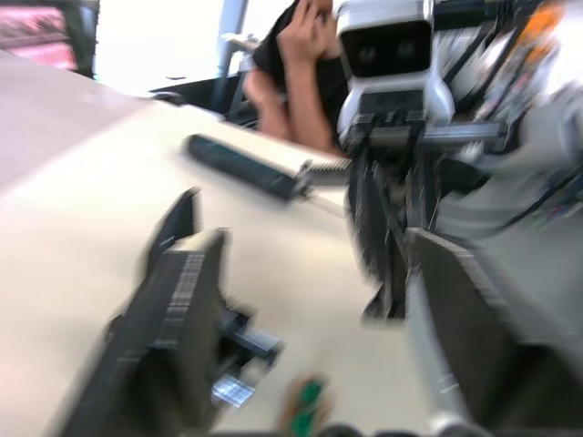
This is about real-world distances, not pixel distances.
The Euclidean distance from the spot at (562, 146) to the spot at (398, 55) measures 8.3 inches.
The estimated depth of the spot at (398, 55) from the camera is 6.8 inches.
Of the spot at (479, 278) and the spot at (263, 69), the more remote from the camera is the spot at (263, 69).
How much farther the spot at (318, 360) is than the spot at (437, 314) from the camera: 7.5 inches.
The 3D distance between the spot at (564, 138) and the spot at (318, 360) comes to 10.7 inches.
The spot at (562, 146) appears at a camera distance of 11.6 inches.
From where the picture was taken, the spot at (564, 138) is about 11.6 inches away.
